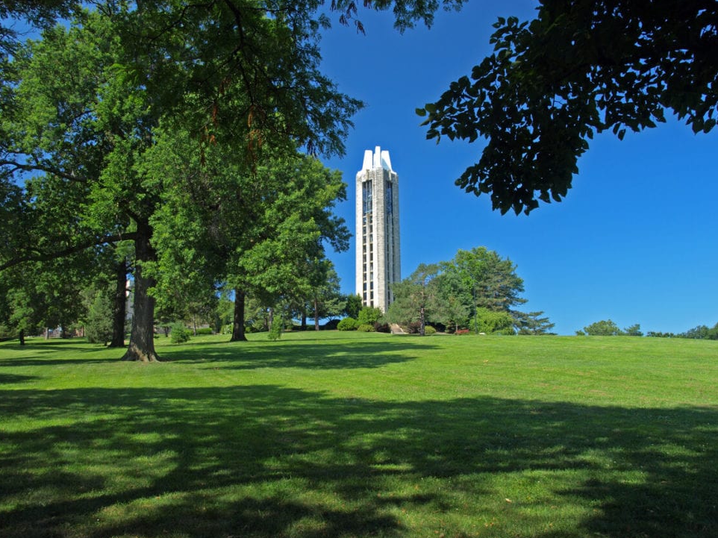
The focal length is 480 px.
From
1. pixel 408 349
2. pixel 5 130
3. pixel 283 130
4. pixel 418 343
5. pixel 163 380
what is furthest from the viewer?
pixel 418 343

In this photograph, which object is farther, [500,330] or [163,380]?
[500,330]

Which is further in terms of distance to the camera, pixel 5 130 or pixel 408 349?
pixel 408 349

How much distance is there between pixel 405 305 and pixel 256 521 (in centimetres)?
4760

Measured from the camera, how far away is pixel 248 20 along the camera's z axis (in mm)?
5945

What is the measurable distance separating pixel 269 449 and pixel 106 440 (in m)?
2.30

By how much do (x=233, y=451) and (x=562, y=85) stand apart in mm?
5351

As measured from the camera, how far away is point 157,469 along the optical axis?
16.7ft

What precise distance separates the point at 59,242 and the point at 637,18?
71.2ft

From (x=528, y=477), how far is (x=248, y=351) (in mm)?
23984

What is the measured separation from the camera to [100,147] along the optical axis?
65.2 ft

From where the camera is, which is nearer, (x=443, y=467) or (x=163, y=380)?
(x=443, y=467)

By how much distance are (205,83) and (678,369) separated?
15891 millimetres

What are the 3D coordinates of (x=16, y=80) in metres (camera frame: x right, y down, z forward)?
(-8.31, -4.56, 11.48)

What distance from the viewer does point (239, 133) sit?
6997mm

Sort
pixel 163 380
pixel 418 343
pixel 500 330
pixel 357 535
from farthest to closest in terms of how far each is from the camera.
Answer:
1. pixel 500 330
2. pixel 418 343
3. pixel 163 380
4. pixel 357 535

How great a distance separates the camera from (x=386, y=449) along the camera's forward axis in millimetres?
5999

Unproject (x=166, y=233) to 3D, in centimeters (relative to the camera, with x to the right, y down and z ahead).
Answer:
(-725, -132, 1787)

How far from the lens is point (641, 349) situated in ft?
72.3

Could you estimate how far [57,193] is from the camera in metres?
19.6

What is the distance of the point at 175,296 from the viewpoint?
1991 cm

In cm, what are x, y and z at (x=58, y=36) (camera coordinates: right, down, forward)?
(-951, -737, 1499)

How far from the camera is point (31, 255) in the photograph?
19057mm
